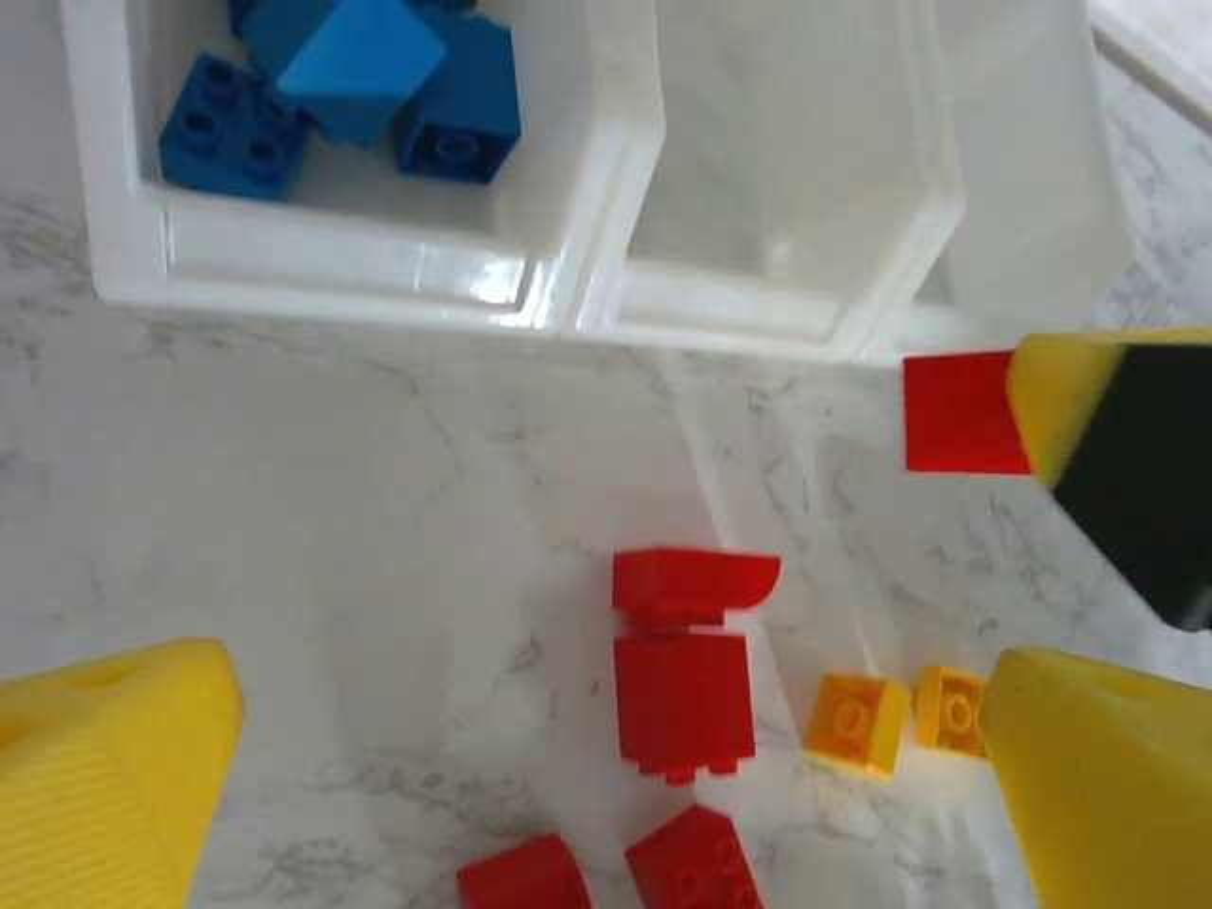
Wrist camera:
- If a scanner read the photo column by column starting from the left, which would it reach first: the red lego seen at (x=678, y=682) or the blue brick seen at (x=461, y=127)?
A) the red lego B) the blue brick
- B)
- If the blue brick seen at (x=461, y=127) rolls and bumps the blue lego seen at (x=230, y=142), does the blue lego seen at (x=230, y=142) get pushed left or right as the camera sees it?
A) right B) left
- B)
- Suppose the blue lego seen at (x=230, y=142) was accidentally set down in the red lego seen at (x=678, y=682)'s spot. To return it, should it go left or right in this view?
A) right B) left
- B)
